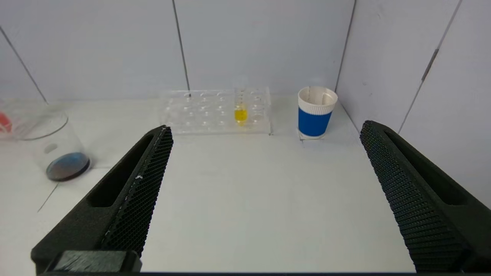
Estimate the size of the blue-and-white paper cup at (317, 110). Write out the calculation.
Actual size ~ 10.8 cm
Opposite edges: (317, 86), (317, 138)
Apparent size = 138 - 86 = 52 px
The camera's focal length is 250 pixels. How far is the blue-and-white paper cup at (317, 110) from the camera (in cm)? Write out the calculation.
Depth = focal length * actual size / apparent size = 250 * 10.8 / 52 = 51.9 cm
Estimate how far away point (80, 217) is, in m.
0.072
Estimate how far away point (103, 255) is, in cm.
6.1
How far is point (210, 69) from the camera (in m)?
0.635
